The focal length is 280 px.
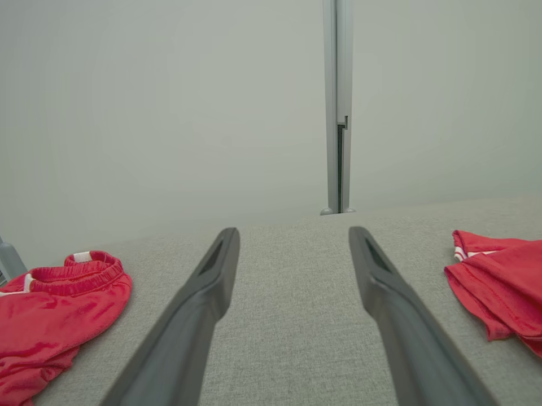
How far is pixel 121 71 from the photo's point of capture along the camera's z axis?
0.712 m

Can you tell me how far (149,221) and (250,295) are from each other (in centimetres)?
65.5

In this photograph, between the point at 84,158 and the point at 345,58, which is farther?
the point at 84,158

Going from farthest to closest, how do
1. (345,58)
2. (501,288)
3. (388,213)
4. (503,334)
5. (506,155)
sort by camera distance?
1. (506,155)
2. (345,58)
3. (388,213)
4. (501,288)
5. (503,334)

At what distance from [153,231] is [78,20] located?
551mm

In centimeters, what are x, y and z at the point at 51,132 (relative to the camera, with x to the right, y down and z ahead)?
(-57.1, -18.3, 76.7)

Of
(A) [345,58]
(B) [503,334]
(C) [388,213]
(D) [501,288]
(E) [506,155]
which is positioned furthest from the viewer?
(E) [506,155]

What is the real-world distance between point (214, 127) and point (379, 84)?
44.7 cm

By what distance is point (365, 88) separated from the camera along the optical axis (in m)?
0.705

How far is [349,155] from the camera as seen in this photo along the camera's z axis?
77.2 centimetres

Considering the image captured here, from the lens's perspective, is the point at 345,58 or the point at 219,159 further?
the point at 219,159

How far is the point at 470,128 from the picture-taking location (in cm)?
72.9

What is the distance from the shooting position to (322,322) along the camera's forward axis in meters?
0.257

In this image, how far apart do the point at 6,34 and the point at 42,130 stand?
0.741ft

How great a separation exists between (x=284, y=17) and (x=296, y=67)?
0.363 feet

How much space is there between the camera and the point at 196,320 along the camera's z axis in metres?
0.067

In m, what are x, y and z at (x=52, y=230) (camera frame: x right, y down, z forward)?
(-0.655, 0.085, 0.876)

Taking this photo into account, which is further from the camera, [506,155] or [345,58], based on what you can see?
[506,155]

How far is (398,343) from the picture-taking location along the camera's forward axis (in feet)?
0.204

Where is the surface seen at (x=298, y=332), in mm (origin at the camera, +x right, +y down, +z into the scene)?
(25, 121, 250)

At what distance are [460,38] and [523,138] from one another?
35.8 cm

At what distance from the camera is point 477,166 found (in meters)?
0.768

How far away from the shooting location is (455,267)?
0.918ft
